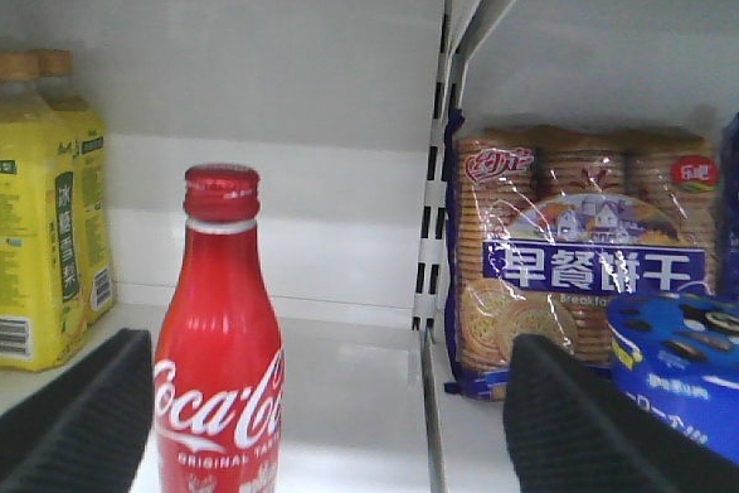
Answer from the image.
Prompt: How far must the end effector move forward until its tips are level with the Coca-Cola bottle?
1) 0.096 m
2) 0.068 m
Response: 1

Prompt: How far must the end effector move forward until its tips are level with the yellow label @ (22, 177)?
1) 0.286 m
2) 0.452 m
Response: 1

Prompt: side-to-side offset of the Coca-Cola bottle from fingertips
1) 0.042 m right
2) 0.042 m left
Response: 2

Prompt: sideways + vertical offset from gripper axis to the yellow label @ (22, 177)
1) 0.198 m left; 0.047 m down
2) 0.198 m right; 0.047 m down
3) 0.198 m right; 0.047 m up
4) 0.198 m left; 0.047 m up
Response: 1

